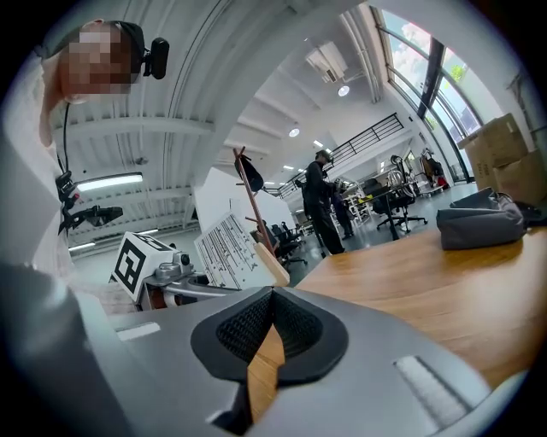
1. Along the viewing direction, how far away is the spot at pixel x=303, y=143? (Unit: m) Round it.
~5.54m.
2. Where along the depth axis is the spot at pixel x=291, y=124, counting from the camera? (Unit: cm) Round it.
~499cm.
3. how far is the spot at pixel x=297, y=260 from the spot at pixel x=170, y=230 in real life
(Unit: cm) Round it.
~437cm.
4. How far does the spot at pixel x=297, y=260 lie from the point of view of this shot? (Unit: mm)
~2415mm.
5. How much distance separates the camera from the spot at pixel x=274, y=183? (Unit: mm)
~6862mm.
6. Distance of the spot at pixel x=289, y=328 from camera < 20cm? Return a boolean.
True
